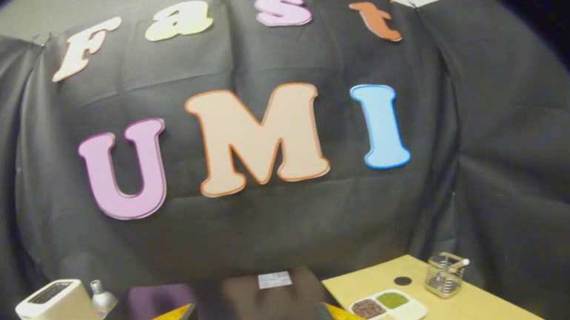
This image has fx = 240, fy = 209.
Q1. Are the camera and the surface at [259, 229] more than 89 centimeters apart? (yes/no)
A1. no

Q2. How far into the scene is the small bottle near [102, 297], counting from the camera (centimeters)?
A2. I'd estimate 36.1 centimeters.

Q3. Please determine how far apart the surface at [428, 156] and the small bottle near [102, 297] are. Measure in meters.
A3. Estimated: 1.111 meters.

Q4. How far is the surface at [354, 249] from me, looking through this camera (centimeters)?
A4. The depth is 68.6 centimeters.

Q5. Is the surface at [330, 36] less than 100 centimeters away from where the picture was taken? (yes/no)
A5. yes

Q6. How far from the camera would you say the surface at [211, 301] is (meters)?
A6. 0.259 meters, roughly.

